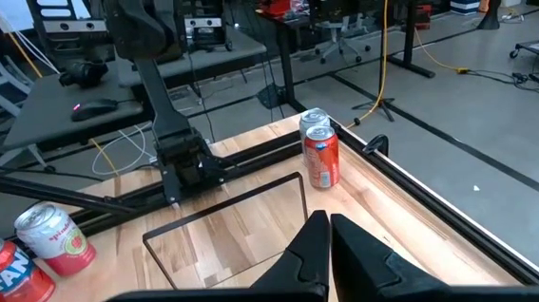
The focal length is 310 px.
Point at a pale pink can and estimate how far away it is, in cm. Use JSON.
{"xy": [54, 235], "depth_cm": 48.3}
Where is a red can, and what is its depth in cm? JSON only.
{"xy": [16, 278], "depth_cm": 44.8}
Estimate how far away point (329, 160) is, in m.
0.60
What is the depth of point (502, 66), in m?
3.11
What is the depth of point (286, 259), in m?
0.07
